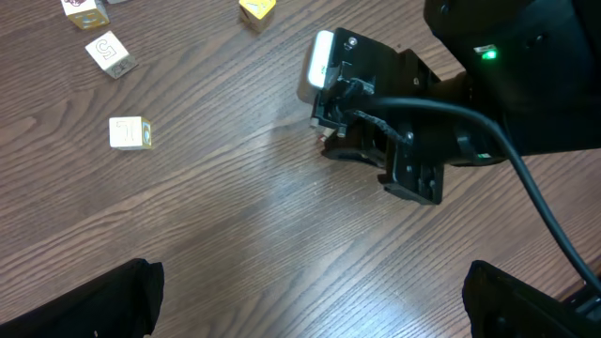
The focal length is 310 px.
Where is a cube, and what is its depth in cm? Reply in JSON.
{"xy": [107, 51], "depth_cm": 30.1}
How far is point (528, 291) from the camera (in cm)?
7.0
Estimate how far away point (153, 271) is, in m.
0.093
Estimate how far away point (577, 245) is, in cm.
39.4
